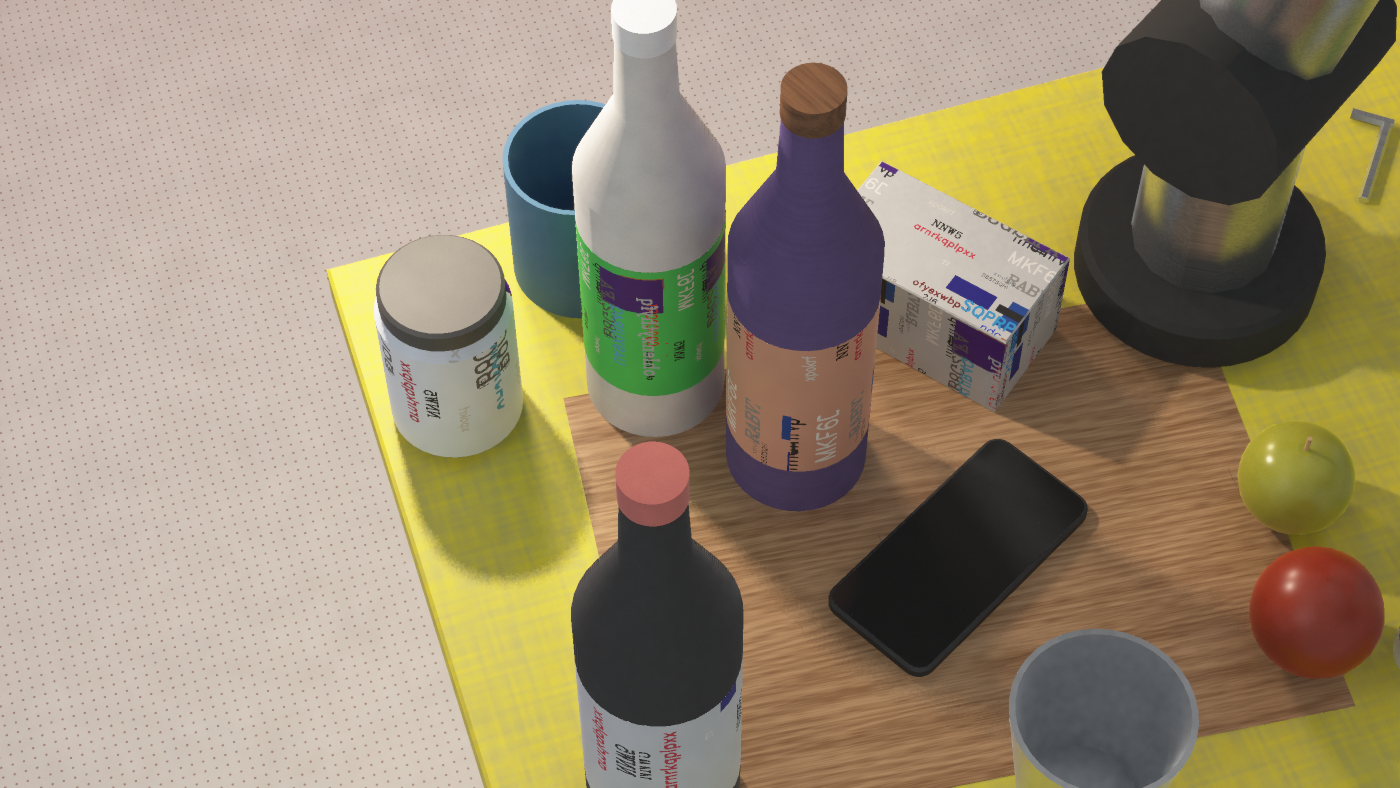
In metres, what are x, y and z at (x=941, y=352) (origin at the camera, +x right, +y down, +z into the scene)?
(0.131, -0.023, 1.419)

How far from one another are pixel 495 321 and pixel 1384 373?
49.5 cm

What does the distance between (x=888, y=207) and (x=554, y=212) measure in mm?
184

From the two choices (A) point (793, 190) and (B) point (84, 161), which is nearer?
(A) point (793, 190)

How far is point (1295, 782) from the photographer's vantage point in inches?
51.50

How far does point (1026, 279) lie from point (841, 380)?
15.2cm

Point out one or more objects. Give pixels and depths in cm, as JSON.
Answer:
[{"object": "phone", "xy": [957, 557], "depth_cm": 137.1}]

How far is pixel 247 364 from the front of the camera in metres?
2.399

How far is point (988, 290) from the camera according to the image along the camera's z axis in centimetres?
139.5

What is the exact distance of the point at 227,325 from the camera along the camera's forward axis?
2423mm

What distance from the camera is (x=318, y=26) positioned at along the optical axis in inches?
103.46

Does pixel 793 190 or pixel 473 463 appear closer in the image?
pixel 793 190

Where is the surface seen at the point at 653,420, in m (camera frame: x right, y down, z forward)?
(-0.025, 0.014, 1.410)

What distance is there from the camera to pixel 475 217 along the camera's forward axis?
249.3cm

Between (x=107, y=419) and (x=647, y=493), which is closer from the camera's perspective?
(x=647, y=493)

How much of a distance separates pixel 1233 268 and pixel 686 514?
18.41 inches

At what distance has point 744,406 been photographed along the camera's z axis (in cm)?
133.7

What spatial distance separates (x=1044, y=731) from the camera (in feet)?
4.251
